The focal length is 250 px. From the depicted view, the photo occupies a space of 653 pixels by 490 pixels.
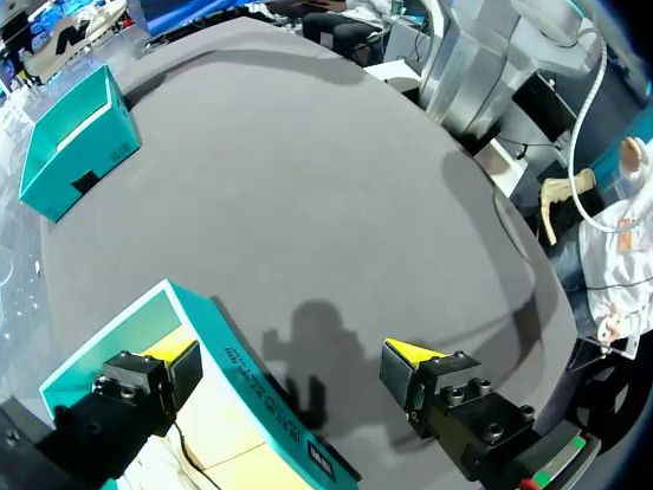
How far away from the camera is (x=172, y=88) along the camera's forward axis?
19.50 inches

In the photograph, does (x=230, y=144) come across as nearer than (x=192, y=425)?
No

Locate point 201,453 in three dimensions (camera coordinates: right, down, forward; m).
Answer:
(-0.178, 0.313, 0.240)

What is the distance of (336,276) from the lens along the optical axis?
1.205 ft

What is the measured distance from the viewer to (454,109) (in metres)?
0.702

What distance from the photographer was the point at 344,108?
0.498 meters

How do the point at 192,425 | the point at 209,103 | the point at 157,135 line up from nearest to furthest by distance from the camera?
the point at 192,425, the point at 157,135, the point at 209,103

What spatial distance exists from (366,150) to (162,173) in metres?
0.399

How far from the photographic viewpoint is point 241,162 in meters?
0.420

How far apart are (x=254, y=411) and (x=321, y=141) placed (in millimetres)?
446

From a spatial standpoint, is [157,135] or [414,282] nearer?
[414,282]

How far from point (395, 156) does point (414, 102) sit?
0.745 metres

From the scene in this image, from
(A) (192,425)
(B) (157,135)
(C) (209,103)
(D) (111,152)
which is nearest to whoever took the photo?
(A) (192,425)

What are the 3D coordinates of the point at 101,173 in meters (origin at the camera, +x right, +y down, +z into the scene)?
(-0.489, -0.167, 0.367)

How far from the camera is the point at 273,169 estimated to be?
421 millimetres

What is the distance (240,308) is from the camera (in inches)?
13.17

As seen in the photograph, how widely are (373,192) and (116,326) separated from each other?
16.60 inches

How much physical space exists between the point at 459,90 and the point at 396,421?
0.898 m

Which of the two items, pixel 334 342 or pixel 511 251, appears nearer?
pixel 334 342

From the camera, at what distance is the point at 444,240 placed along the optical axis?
410 millimetres

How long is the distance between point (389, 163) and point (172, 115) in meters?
0.508

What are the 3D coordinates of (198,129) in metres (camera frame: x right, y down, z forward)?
(-0.267, -0.250, 0.442)

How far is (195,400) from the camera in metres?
0.272
